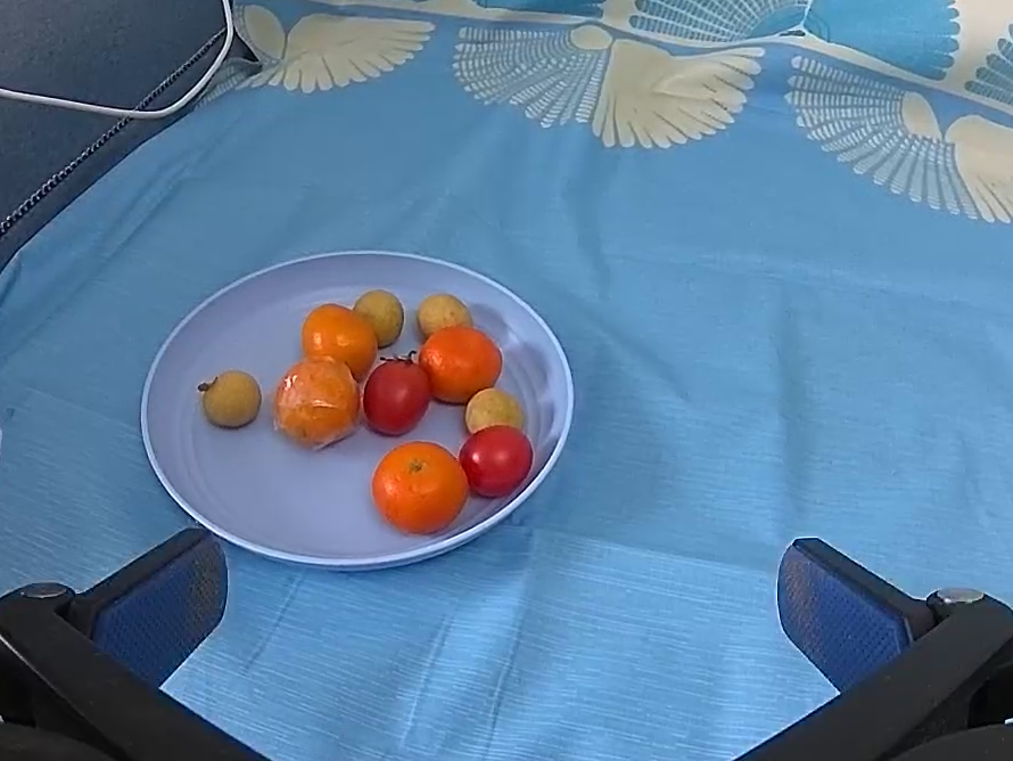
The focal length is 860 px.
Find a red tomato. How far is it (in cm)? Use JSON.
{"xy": [496, 458], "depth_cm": 34.6}
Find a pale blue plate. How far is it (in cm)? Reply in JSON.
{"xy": [294, 504], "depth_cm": 34.9}
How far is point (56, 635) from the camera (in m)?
0.077
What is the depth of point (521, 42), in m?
0.672
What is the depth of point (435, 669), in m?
0.296
